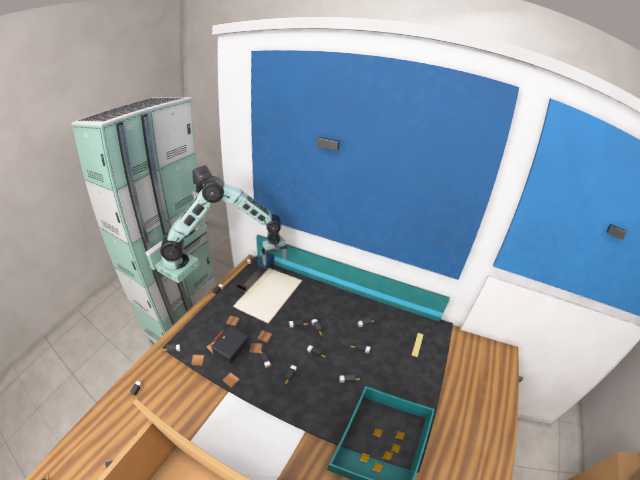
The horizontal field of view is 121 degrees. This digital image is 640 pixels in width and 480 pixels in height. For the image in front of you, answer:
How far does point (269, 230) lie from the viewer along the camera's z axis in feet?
4.77

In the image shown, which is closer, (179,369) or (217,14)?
(179,369)

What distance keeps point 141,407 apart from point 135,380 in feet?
1.87

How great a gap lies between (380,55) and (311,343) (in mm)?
1279

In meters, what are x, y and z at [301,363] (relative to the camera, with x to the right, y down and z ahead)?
(-0.082, 0.547, 1.267)

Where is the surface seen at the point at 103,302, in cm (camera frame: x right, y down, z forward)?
(-204.9, 59.1, 232.0)

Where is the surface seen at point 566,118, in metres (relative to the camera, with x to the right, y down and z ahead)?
(0.902, -0.445, 0.787)

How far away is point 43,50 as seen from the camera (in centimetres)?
122.9

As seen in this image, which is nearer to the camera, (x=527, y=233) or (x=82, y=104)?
(x=527, y=233)

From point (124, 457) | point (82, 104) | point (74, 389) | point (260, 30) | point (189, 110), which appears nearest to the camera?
point (124, 457)

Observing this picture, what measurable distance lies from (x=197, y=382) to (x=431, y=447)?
101.1 centimetres

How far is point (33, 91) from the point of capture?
1.30m

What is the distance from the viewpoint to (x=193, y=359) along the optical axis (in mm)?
1213

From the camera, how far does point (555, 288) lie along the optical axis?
113.0 centimetres

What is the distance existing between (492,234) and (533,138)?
1.483 feet

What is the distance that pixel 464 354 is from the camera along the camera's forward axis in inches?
52.47

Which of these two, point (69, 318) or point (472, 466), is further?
point (69, 318)

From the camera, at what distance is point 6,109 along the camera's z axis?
1150 millimetres

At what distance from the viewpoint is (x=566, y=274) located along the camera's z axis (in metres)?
1.06

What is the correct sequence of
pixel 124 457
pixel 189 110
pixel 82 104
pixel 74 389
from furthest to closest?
1. pixel 82 104
2. pixel 74 389
3. pixel 189 110
4. pixel 124 457

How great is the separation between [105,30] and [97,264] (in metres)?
2.13

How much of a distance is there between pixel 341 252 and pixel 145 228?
102.3 centimetres

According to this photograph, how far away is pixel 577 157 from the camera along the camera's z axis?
83.0 centimetres
